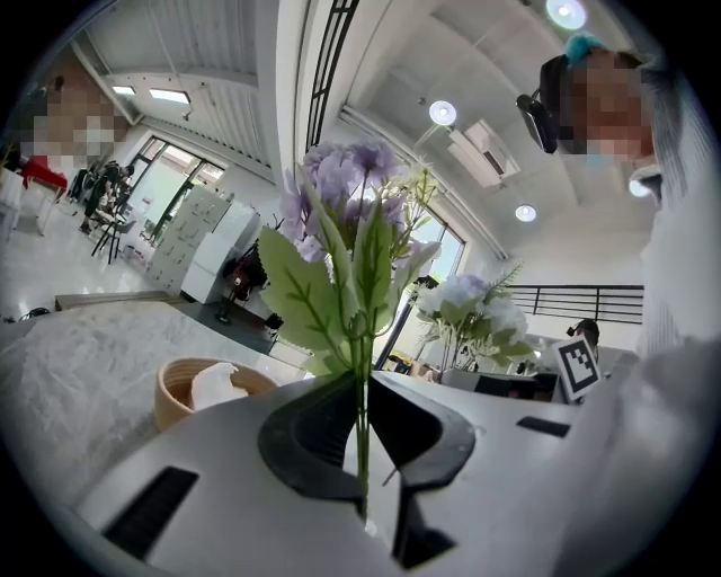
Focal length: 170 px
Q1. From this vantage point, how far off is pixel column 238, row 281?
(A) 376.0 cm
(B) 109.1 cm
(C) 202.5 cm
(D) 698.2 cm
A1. (C)

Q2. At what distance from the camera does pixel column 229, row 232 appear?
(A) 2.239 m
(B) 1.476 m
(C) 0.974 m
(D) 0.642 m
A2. (A)

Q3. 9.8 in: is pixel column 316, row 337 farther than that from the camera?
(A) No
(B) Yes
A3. (A)

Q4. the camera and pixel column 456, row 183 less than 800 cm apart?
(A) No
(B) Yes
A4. (B)

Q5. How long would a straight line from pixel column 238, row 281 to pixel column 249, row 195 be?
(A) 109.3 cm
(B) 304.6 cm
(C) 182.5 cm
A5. (C)

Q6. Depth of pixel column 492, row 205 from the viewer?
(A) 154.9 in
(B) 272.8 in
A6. (A)

